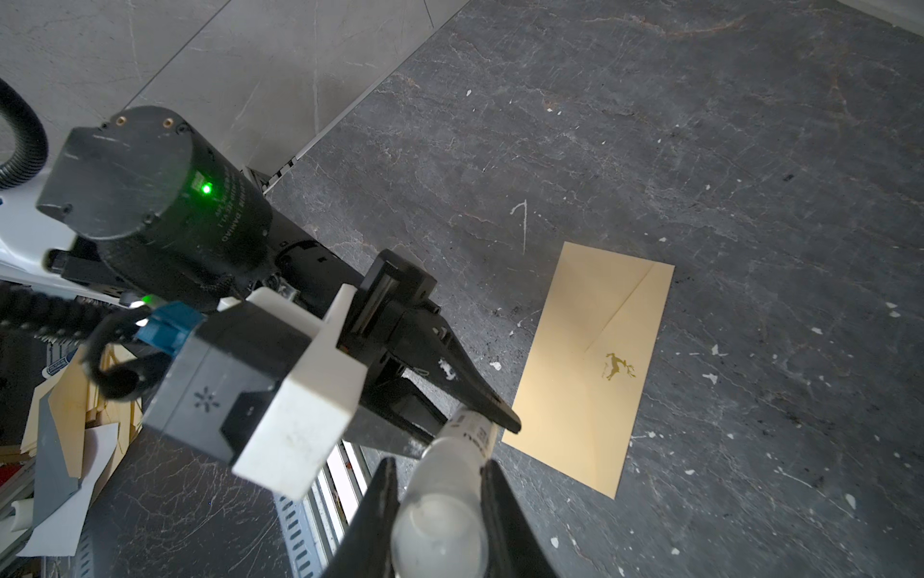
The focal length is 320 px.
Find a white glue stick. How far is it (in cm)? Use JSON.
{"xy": [438, 531], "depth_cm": 7.3}
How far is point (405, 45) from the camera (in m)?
0.622
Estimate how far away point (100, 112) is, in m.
0.472
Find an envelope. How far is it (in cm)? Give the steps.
Position in the image: (582, 382)
Endpoints: (558, 470), (615, 253)
Apparent size = √((615 − 558)² + (470 − 253)²) = 224 px
Real size ≈ 21.9 cm
Depth = focal length × real size ÷ apparent size = 320 × 21.9 ÷ 224 = 31.3 cm
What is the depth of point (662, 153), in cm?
36.6
